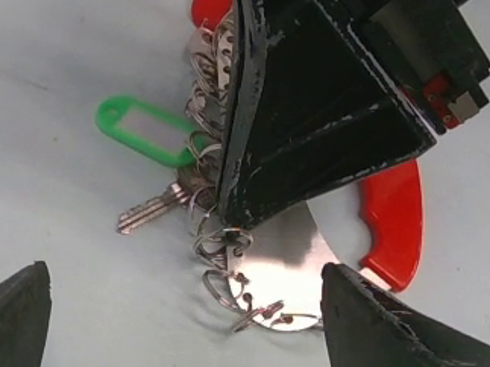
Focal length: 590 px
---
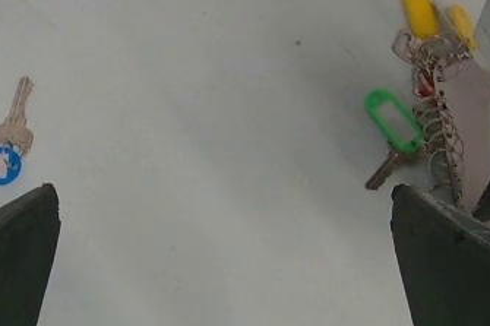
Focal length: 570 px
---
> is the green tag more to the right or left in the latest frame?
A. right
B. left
A. right
